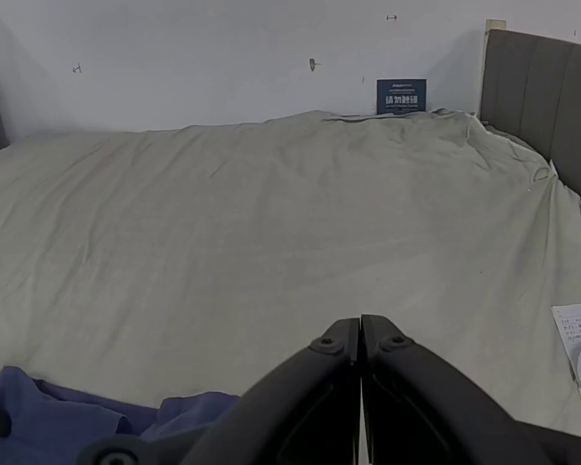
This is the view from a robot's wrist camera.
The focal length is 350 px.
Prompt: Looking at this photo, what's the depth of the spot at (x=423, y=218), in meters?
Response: That's 0.560 meters.

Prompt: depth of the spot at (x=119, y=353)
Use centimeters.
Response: Depth: 42.3 centimeters.

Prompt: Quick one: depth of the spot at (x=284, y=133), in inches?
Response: Somewhere near 39.8 inches.

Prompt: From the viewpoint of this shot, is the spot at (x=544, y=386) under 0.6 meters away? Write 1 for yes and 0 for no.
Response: 1

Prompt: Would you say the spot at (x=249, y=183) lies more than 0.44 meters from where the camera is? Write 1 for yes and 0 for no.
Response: 1

